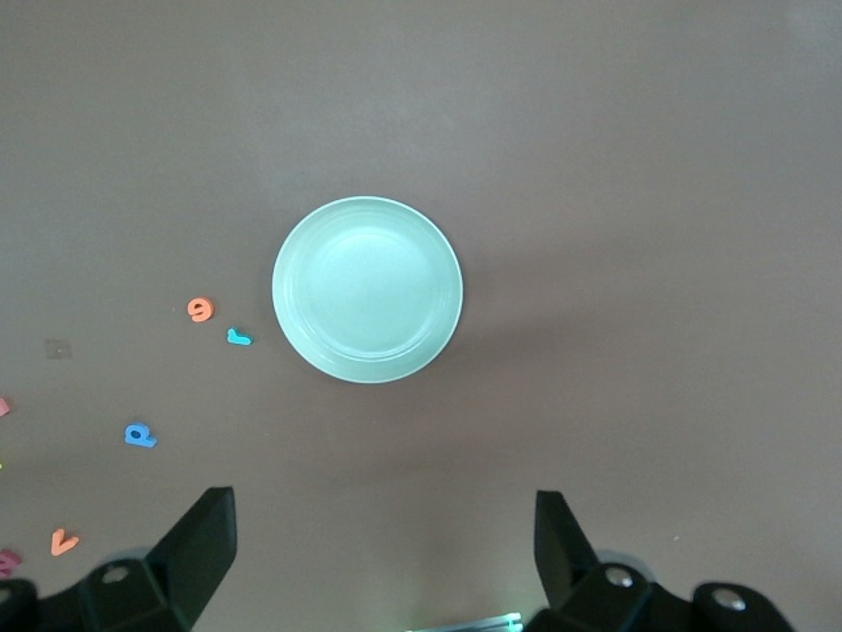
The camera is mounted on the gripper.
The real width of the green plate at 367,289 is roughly 200 mm.
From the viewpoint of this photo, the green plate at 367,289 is 555 mm away.
